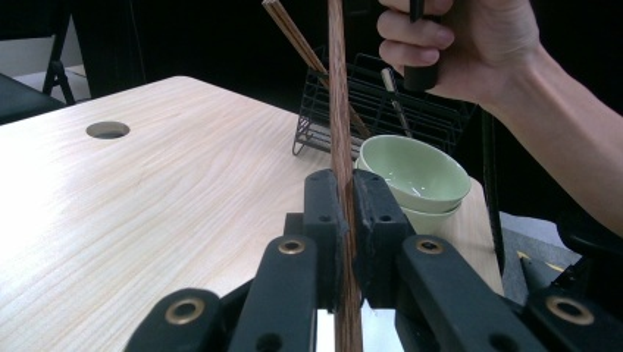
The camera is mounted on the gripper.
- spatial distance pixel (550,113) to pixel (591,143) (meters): 0.041
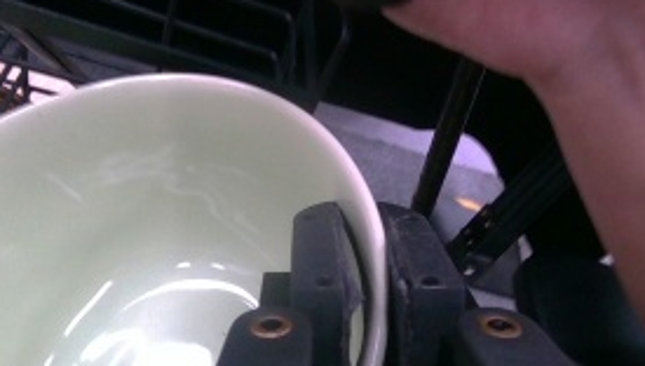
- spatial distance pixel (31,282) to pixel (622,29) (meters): 0.177
